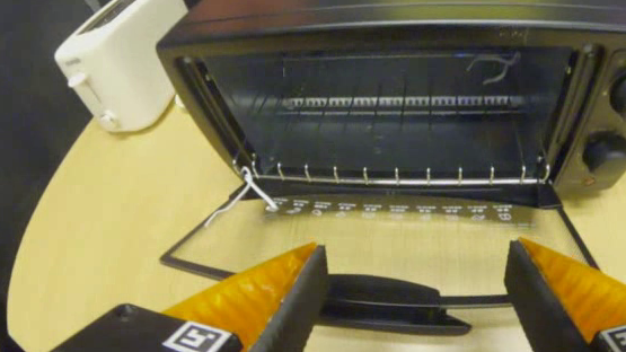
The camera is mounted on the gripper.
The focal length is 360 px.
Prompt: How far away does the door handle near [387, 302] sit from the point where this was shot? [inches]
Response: 9.6 in

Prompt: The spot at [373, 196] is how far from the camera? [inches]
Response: 12.5 in

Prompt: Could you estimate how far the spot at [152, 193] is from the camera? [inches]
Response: 15.7 in

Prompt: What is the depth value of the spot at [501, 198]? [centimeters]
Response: 25.5 cm

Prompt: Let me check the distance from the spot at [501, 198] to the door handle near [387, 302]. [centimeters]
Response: 12.7 cm

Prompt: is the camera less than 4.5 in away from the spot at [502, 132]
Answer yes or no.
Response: No

